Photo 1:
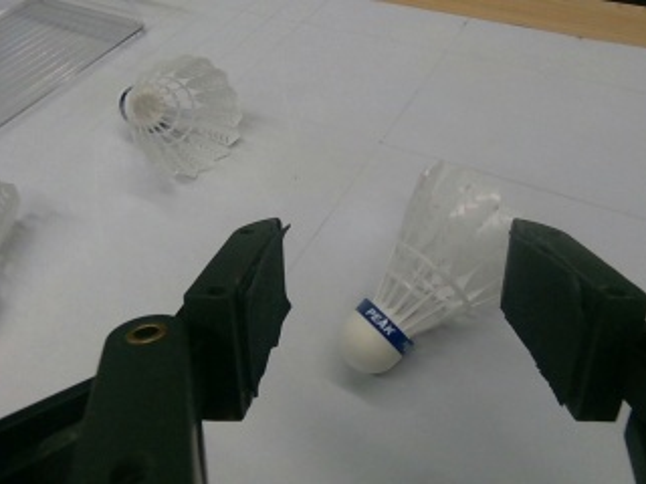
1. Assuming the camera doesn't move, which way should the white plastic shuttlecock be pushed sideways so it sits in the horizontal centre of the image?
right
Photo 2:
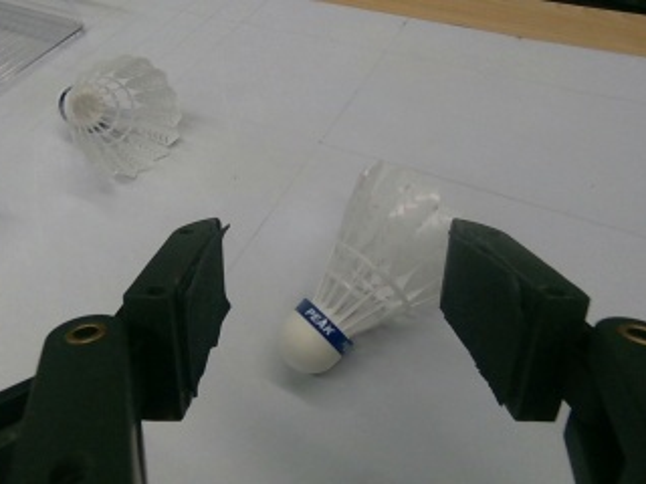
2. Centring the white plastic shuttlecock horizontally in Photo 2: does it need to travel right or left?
right
